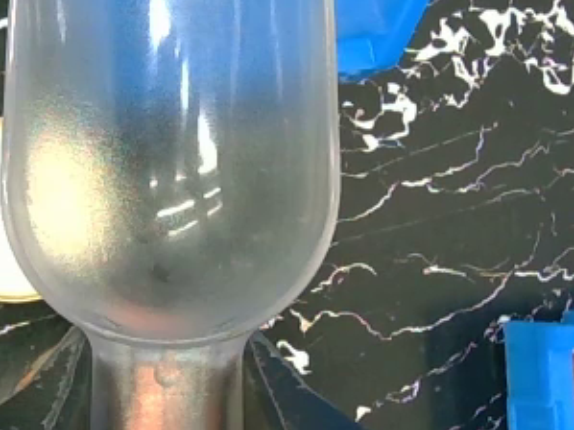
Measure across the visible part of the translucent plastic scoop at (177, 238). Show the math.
Real span ≈ 5.3 cm
Opposite edges: (12, 238), (329, 238)
Span in the image = 329 − 12 = 317 px
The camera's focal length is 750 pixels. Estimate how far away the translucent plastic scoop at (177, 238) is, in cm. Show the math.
Depth = focal length × real span ÷ span in the image = 750 × 5.3 ÷ 317 = 12.5 cm
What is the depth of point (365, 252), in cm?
40.9
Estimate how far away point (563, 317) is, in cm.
43.6
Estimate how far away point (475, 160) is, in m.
0.432
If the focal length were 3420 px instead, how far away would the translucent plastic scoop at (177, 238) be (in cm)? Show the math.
Depth = focal length × real span ÷ span in the image = 3420 × 5.3 ÷ 317 = 57.2 cm
